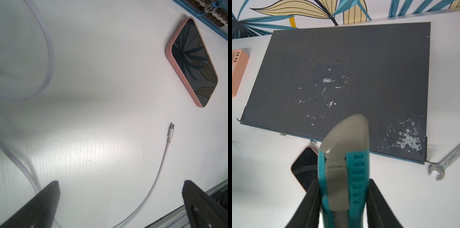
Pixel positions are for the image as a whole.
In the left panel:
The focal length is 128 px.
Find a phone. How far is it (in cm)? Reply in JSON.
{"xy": [193, 62], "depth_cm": 22.1}
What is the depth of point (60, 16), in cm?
12.8
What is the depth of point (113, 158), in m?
0.183
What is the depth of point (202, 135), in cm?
29.0
